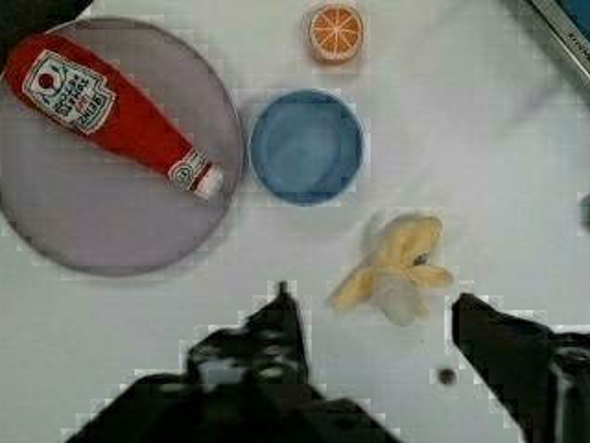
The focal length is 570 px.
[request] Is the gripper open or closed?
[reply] The gripper is open, with a wide gap between its two fingers.
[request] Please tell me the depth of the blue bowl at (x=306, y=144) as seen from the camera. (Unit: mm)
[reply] 551 mm
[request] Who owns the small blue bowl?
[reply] I can't tell from the photo who owns it.
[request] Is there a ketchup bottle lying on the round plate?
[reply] Yes, a red ketchup bottle is lying on it.
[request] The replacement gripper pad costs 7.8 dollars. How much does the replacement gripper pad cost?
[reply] The replacement gripper pad costs 7.8 dollars.
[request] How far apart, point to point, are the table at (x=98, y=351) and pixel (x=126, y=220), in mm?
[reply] 133 mm
